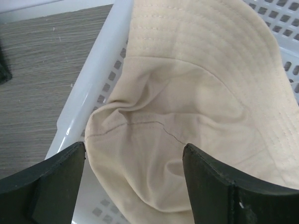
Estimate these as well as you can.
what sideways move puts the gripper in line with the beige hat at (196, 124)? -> 6 cm right.
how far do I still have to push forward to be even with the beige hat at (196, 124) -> Around 4 cm.
